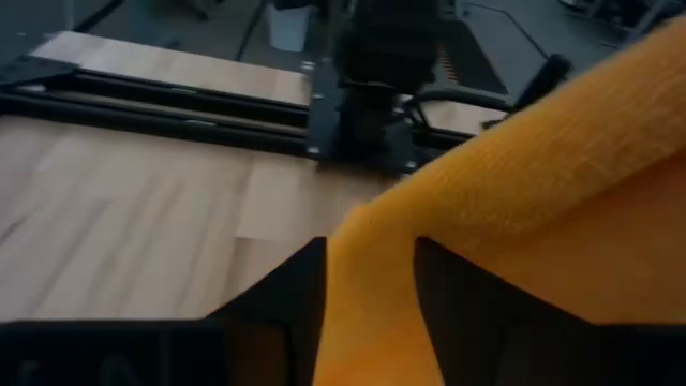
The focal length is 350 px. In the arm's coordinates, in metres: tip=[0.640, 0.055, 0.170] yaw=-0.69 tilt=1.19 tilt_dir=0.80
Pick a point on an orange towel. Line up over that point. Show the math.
Orange towel: at (557, 204)
Where the gripper would land: (366, 285)
Gap right in the picture ≈ 0.045 m
Gap up in the picture ≈ 0.002 m
Picture right, in the arm's axes = (cos(yaw), sin(yaw)) = (cos(-0.69), sin(-0.69)) = (0.771, -0.637)
Picture up, in the arm's axes = (-sin(yaw), cos(yaw)) = (0.637, 0.771)
Move = gap right × picture right + gap up × picture up = 0.045 × (0.771, -0.637) + 0.002 × (0.637, 0.771) = (0.036, -0.027) m
Target = tip + move = (0.640, 0.055) + (0.036, -0.027) = (0.676, 0.028) m
Distance to move = √(0.036² + (-0.027)²) = 0.045 m
Already lined up (within 0.02 m)? 0.045 ≥ 0.02, so no
